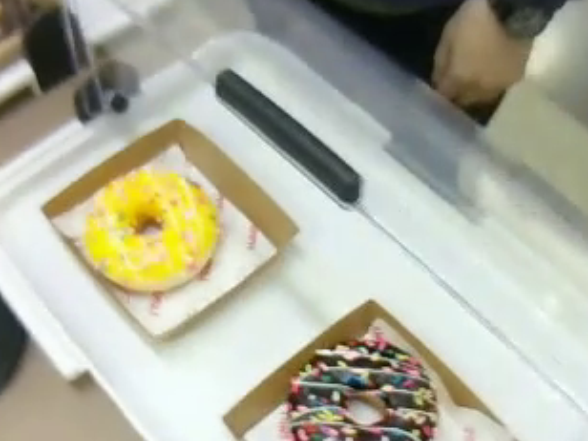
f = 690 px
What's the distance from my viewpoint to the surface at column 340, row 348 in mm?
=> Estimated at 415 mm.
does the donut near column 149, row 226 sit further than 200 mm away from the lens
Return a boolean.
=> true
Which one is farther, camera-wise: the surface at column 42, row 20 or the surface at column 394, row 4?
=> That would be the surface at column 394, row 4.
